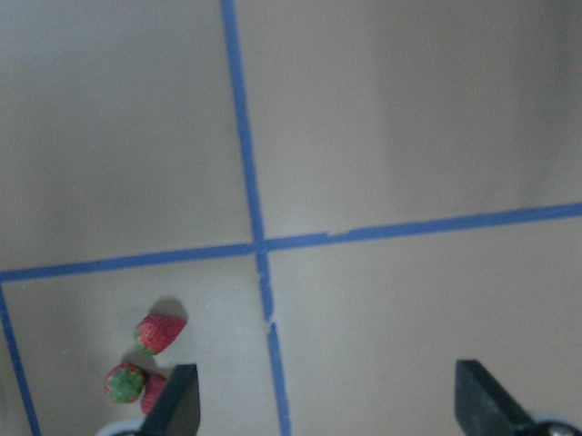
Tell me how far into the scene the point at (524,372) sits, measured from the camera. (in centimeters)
about 32.6 cm
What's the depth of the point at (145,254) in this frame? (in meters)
about 0.343 m
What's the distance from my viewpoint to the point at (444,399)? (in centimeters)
about 33.8 cm
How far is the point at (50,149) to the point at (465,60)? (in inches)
about 12.5 in
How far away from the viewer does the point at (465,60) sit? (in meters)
about 0.286 m
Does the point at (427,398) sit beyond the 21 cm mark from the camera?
yes
